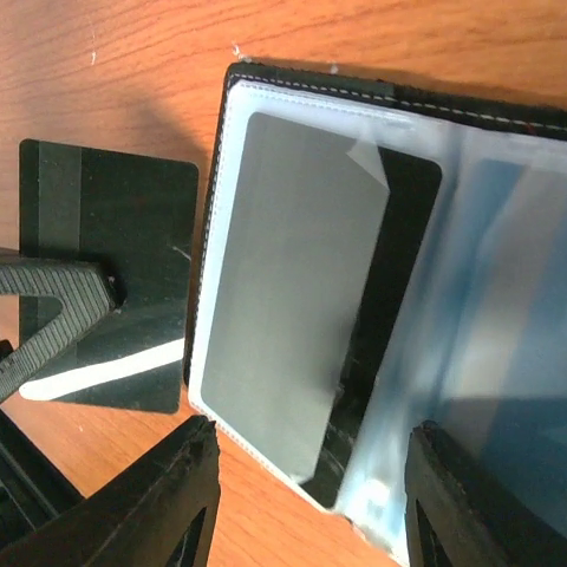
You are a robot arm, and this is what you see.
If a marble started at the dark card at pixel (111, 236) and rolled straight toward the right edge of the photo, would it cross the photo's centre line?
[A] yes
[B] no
[A] yes
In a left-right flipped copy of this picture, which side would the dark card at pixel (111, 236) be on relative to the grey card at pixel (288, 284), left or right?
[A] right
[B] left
[A] right
